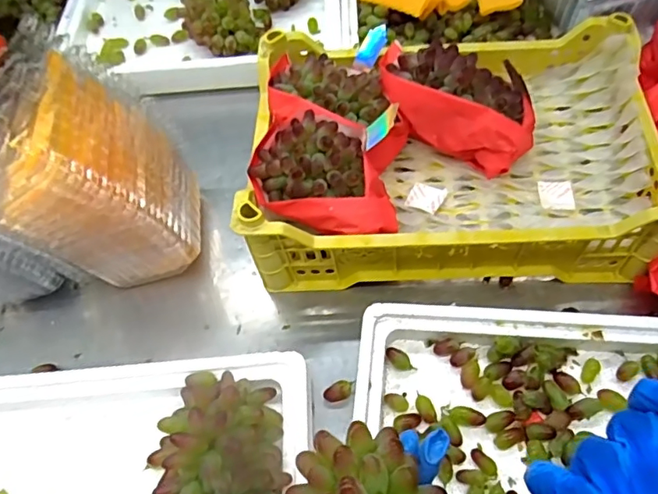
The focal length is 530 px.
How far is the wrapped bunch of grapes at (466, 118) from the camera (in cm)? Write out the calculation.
Edges: (381, 84), (533, 144)
Real size ≈ 19.8 cm
Size in pixels = sqrt((533 - 381)^2 + (144 - 84)^2) = 163 px
Depth = focal length * real size / size in pixels = 530 * 19.8 / 163 = 64.4 cm
